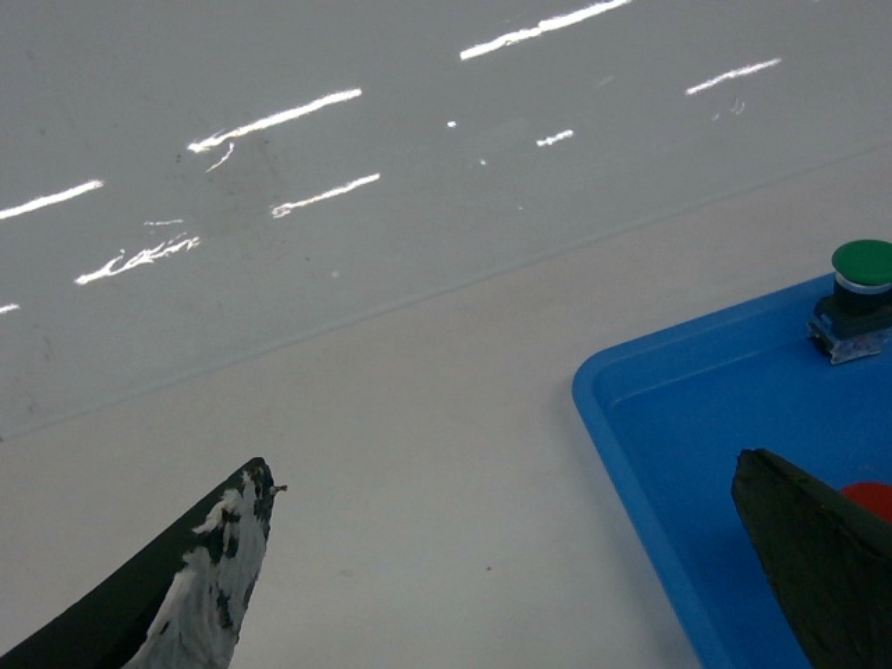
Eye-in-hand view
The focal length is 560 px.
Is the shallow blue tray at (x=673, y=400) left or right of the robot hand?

right

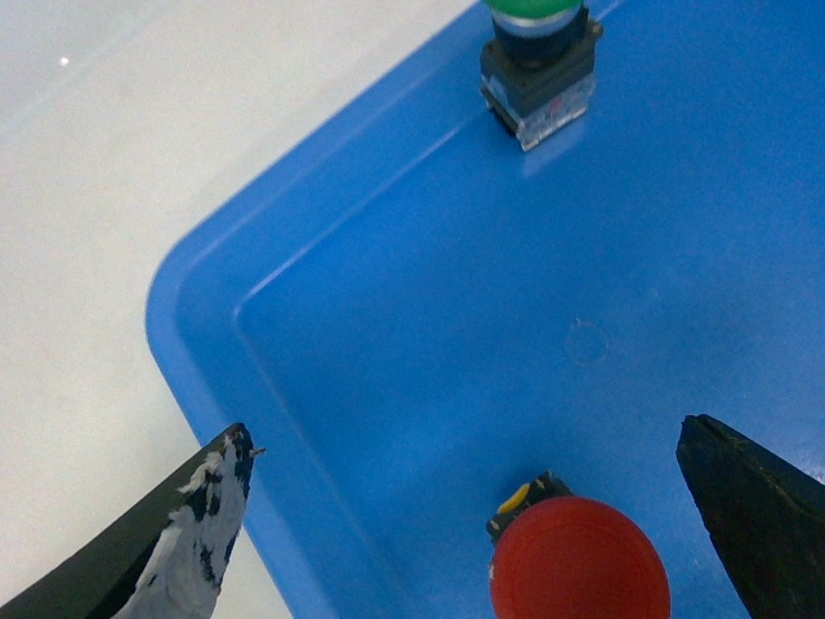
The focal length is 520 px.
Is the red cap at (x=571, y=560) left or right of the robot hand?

right

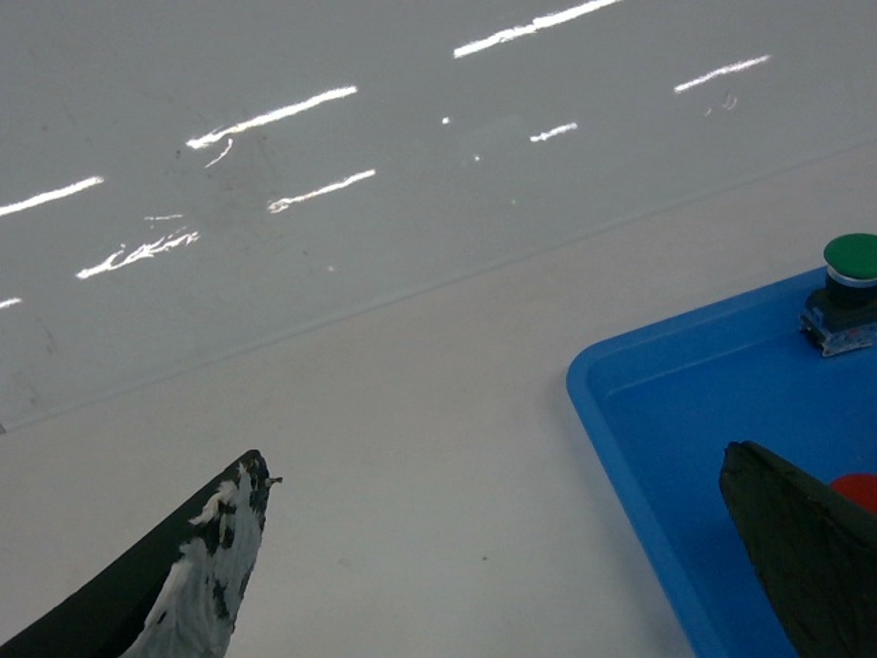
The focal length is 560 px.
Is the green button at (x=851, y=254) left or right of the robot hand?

right

